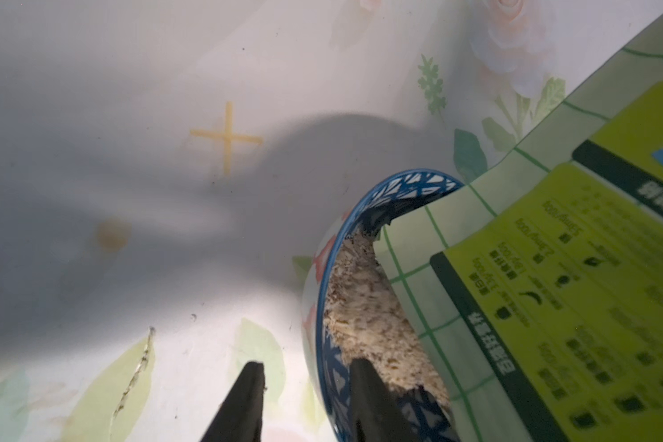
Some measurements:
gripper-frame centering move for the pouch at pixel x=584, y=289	86 millimeters to the right, 22 millimeters up
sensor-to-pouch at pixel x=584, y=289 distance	92 millimeters
